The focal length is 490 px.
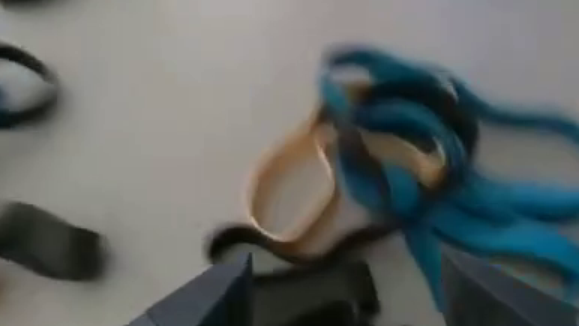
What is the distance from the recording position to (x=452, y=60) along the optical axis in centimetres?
27.5

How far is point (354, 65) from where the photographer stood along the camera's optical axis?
27.5cm

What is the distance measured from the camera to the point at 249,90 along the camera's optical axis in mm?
278

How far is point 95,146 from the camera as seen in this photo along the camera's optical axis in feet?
0.872

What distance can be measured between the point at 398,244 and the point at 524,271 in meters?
0.053

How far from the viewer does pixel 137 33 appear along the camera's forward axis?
1.051 ft

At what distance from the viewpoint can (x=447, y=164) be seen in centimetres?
20.5

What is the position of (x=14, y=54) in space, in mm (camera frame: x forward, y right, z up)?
(294, -163, 64)

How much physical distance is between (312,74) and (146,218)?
12.2cm

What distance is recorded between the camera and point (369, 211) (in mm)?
219

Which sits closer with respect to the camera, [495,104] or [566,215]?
[566,215]

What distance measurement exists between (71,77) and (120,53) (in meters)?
0.033

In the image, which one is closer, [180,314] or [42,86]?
[180,314]

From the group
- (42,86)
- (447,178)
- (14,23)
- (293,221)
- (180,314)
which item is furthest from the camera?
(14,23)

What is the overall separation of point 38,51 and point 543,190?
307mm

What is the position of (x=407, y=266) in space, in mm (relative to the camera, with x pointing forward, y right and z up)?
(205, 51, -44)

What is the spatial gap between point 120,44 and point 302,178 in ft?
0.526

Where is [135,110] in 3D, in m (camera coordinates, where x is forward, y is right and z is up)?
(0.279, -0.087, 0.029)

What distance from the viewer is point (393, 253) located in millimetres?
210

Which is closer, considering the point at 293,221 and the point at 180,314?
the point at 180,314

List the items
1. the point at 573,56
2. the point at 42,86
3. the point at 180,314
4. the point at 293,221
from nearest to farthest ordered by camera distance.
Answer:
the point at 180,314, the point at 293,221, the point at 573,56, the point at 42,86

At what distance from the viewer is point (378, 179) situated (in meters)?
0.215

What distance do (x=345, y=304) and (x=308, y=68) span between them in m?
0.150
